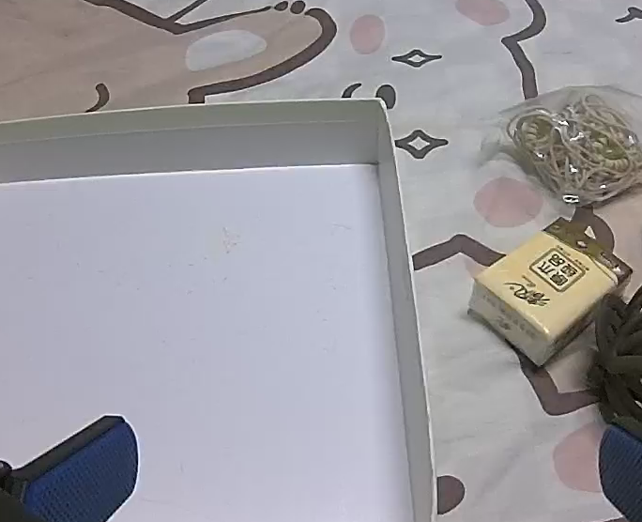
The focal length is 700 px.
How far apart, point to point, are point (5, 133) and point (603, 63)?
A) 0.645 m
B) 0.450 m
B) 0.450 m
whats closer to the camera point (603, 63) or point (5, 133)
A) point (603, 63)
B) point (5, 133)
B) point (5, 133)
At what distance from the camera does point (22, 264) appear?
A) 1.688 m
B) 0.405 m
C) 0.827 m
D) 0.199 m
B) 0.405 m
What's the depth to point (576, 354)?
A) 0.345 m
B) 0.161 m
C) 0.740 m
A) 0.345 m
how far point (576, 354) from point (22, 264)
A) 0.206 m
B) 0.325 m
B) 0.325 m
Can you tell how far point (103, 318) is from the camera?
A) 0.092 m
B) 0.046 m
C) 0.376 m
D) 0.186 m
C) 0.376 m
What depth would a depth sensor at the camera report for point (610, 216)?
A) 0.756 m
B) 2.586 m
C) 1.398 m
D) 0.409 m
D) 0.409 m
